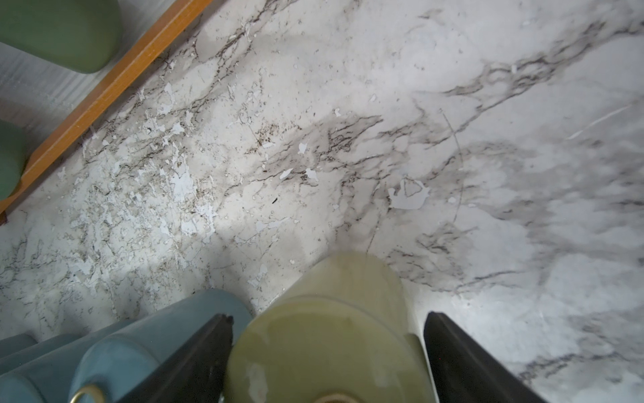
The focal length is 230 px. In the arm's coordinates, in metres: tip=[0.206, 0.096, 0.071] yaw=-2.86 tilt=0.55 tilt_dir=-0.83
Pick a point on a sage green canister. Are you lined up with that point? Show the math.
Sage green canister: pixel (70, 32)
Where the gripper would land: (349, 279)
Gap right in the picture ≈ -0.192 m
Gap up in the picture ≈ 0.163 m
Picture right, in the arm's axes = (cos(yaw), sin(yaw)) = (cos(-2.86), sin(-2.86)) = (-0.961, -0.278)
Picture up, in the arm's axes = (-sin(yaw), cos(yaw)) = (0.278, -0.961)
Move = gap right × picture right + gap up × picture up = -0.192 × (-0.961, -0.278) + 0.163 × (0.278, -0.961) = (0.230, -0.103) m
Goal = tip + move = (0.206, 0.096) + (0.230, -0.103) = (0.436, -0.007) m
Length of the move = √(0.230² + (-0.103)²) = 0.252 m
Lined up (within 0.02 m)? 0.252 ≥ 0.02, so no
